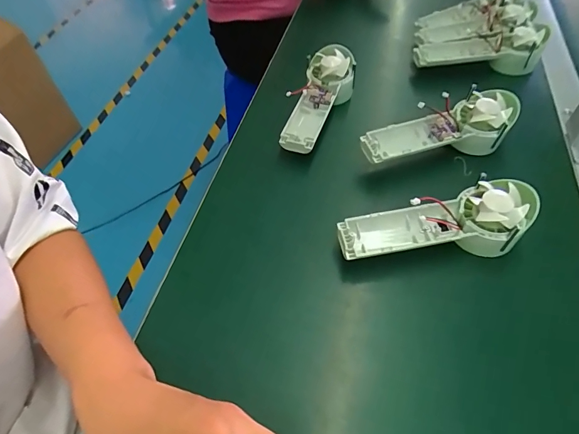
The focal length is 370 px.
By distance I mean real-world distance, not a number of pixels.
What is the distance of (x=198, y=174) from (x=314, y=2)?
89.6 centimetres

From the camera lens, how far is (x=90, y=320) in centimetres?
29.3

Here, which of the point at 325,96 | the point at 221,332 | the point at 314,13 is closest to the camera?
the point at 325,96

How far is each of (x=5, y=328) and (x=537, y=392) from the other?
0.498m

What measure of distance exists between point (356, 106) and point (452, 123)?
0.570 m

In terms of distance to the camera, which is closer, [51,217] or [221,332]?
[51,217]

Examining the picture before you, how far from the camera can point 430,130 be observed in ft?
1.367

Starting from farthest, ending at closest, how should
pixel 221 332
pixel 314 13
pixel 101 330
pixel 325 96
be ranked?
pixel 221 332
pixel 314 13
pixel 325 96
pixel 101 330

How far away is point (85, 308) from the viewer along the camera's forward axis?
0.977ft

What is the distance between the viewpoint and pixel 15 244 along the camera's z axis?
331mm

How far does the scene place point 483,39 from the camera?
1.636 ft

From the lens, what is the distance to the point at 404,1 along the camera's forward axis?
25.27 inches

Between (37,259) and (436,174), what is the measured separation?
42.4 centimetres

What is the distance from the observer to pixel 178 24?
2316 mm

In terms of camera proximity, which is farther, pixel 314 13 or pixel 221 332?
pixel 221 332

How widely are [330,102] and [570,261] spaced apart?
0.310 metres

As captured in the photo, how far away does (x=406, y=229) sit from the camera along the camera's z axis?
13.91 inches

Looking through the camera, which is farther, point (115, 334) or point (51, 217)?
point (51, 217)

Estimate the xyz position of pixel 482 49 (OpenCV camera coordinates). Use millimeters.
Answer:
(261, -226, 502)

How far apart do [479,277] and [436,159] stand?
14.7 centimetres

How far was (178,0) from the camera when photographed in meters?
2.429

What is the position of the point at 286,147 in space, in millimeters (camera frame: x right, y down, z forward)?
(-3, -81, 429)

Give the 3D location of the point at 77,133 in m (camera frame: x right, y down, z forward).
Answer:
(-0.956, -0.377, 1.676)
